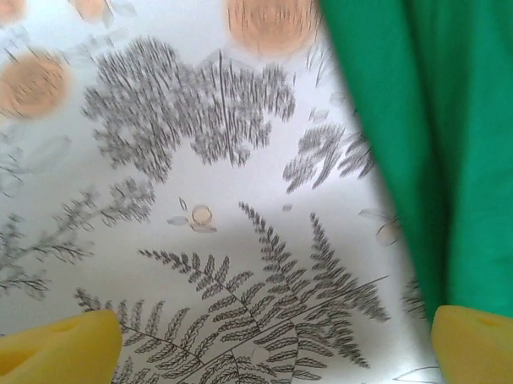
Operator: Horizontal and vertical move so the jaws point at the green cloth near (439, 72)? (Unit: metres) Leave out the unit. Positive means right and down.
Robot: [+0.067, -0.062]
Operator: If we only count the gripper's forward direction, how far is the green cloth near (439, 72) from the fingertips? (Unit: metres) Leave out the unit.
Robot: 0.073
